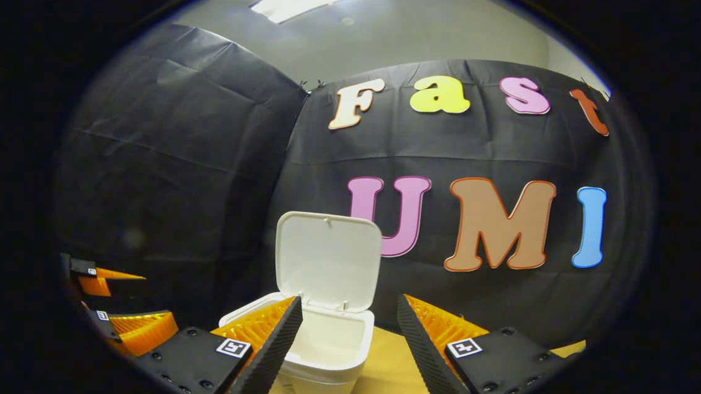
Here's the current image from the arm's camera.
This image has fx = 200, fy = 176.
- sensor-to-spot at pixel (301, 287) distance (cm): 37.2
- sensor-to-spot at pixel (207, 257) distance (cm): 77.0
- sensor-to-spot at pixel (387, 193) distance (cm): 70.7
- sensor-to-spot at pixel (459, 232) distance (cm): 55.8
- sensor-to-spot at pixel (264, 230) distance (cm): 99.8
- sensor-to-spot at pixel (228, 344) distance (cm): 5.4
- distance from camera to the spot at pixel (276, 101) (cm): 102.2
- 3D dist the spot at pixel (228, 344) to the spot at pixel (459, 232) (cm): 63.9
